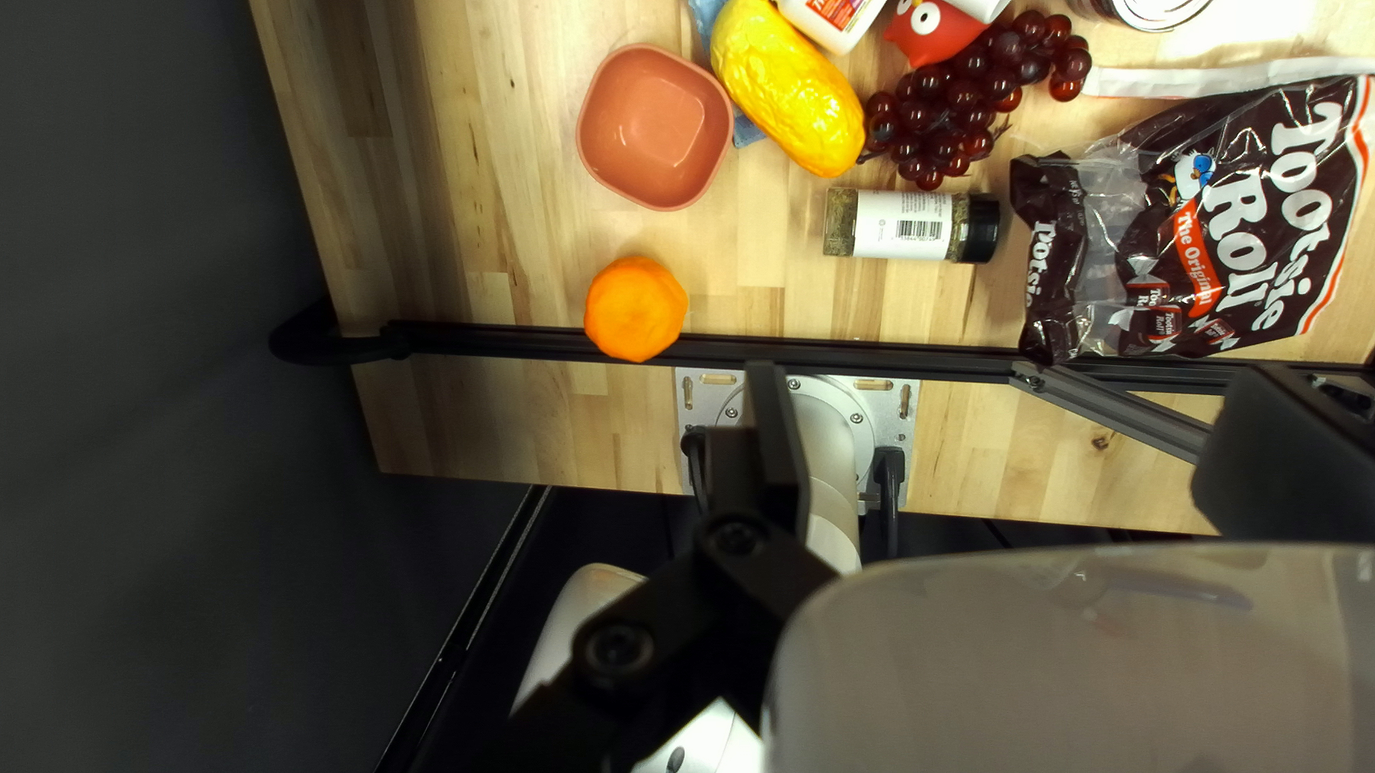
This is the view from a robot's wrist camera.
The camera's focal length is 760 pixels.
Input: What would a ruler say the spice jar at (885, 224) is, lengthwise?
Output: approx. 4.2 in
Input: The spice jar at (885, 224) — how wide is it in reality?
Output: approx. 1.6 in
Input: open gripper how much for the pink bowl at (656, 122)?
Output: approx. 3.8 in
Input: Report the depth value at the orange at (637, 296).
Output: approx. 20.3 in
Input: Quick check: width of the orange at (637, 296)?
Output: approx. 2.7 in
Input: What's the 3D distance the pink bowl at (656, 122) to the orange at (637, 296)?
Output: approx. 4.5 in
